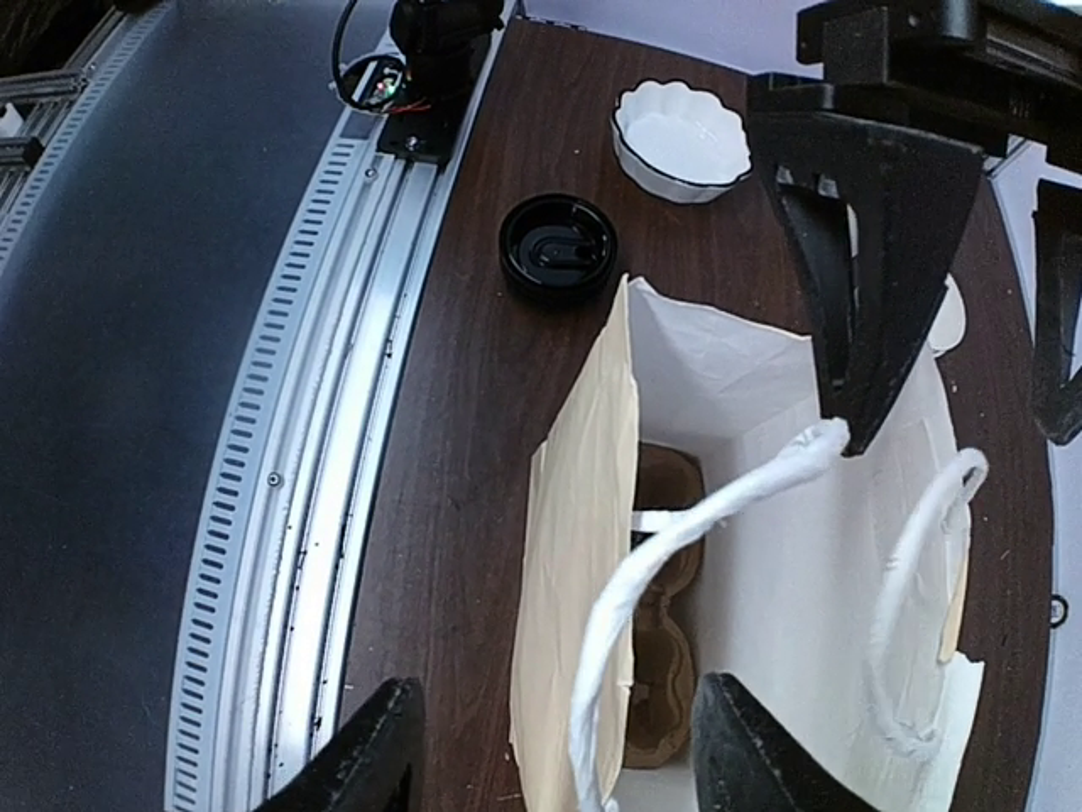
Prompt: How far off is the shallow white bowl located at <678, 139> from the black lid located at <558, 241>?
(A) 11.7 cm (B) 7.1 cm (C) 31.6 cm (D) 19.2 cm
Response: (D) 19.2 cm

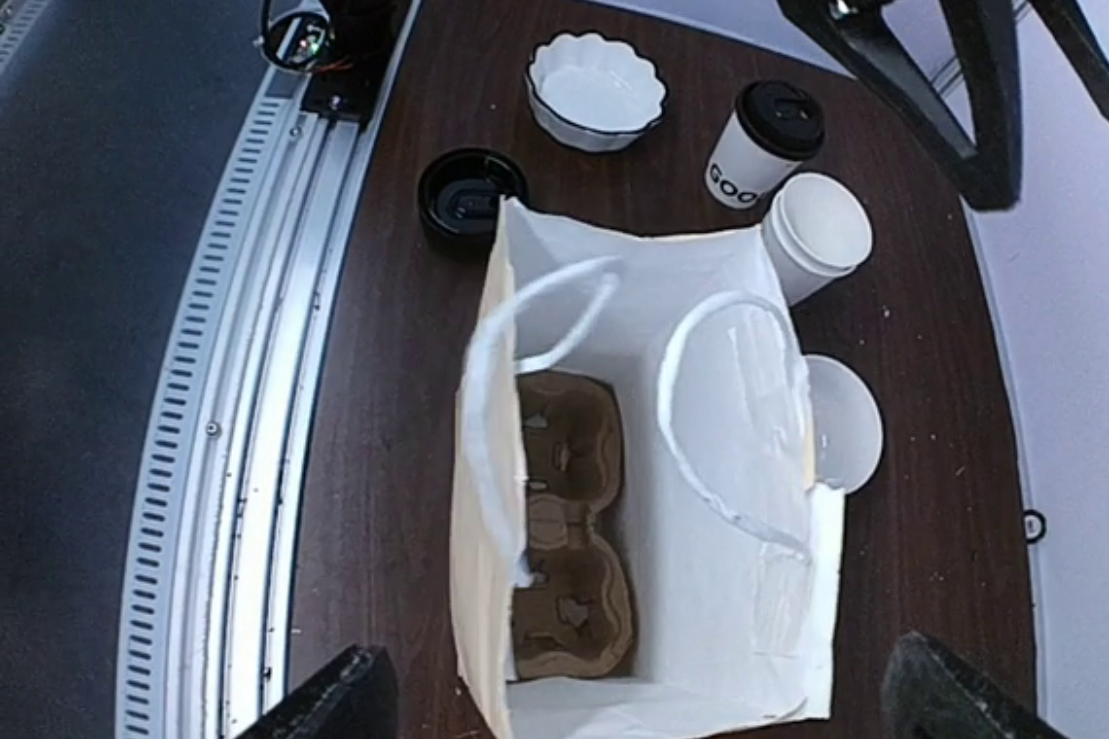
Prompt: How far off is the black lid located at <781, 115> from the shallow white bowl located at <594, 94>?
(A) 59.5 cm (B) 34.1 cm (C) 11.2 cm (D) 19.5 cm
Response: (D) 19.5 cm

